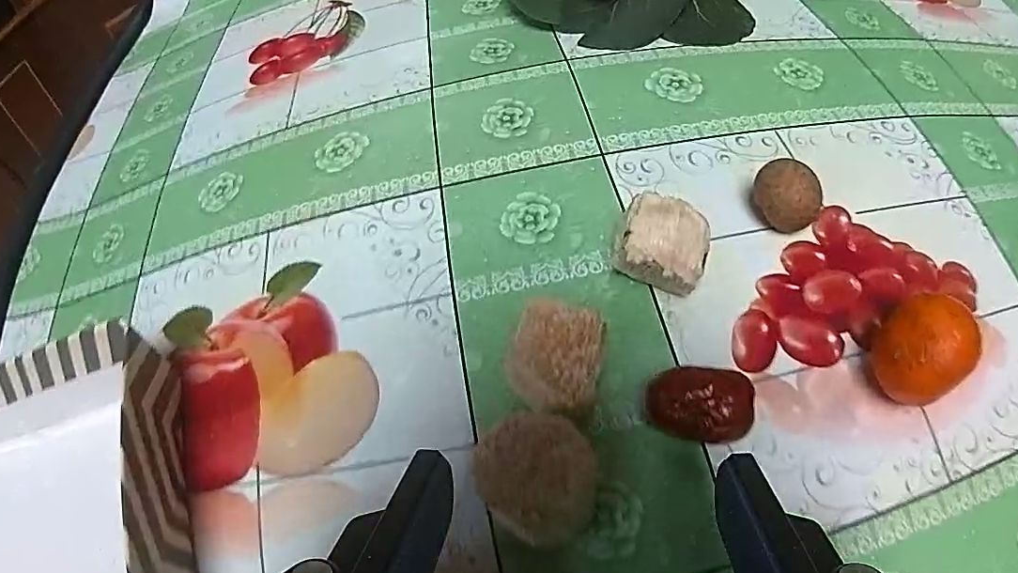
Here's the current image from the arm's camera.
Toward the red date at [700, 403], does the brown round fruit at [789, 194] need to move up or down in the image?

Down.

one word, left or right: which side of the bigger orange at [928, 347] is the pale cube at [665, 241] on in the picture?

Left.

To head to the pale cube at [665, 241], should the bigger orange at [928, 347] move down or up in the image?

Up.

I need the red date at [700, 403] at the bigger orange at [928, 347]. Do I move it left or right in the picture?

Right.

Hey, quick question: would the red date at [700, 403] be narrow enough for the gripper if the fingers open to 3.8cm?

Yes.

